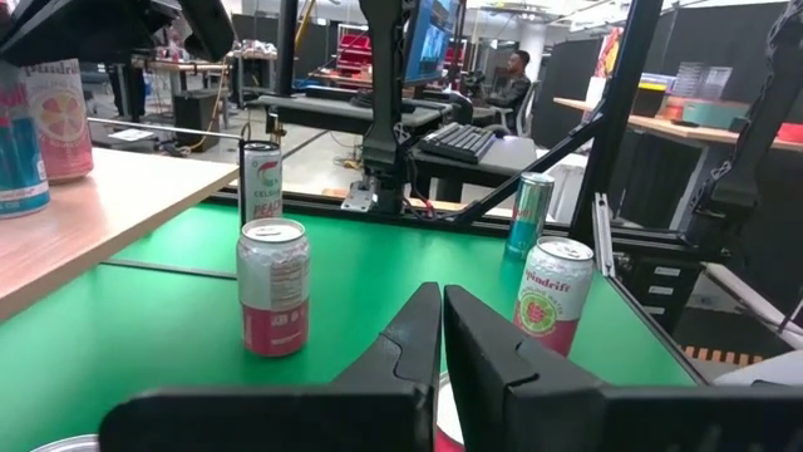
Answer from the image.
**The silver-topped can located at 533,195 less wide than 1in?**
no

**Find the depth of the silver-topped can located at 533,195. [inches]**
24.7

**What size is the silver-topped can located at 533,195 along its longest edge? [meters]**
0.138

